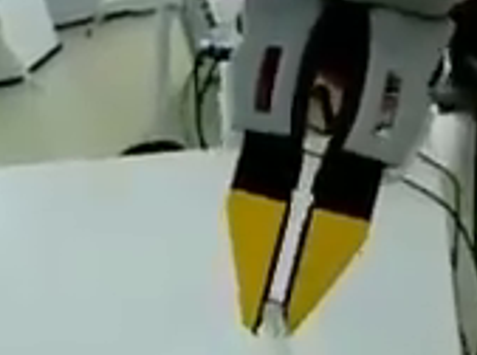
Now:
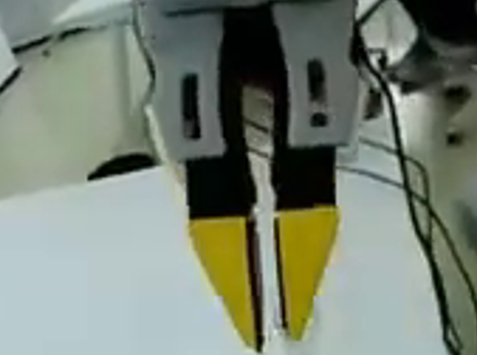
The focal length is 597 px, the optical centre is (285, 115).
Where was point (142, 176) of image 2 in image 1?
[176, 156]
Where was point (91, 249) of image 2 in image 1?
[113, 222]
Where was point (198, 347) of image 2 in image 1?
[209, 331]
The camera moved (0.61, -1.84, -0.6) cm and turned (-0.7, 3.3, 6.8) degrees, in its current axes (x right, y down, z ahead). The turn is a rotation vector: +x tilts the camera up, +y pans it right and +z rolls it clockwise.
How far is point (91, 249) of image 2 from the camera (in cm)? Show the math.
Match in image 1: (113, 222)
Lens distortion: too large to triangulate
Depth by eye ≈ 78.8 cm
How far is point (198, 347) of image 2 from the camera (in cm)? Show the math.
Match in image 1: (209, 331)
Lens distortion: too large to triangulate
Depth by eye ≈ 58.0 cm
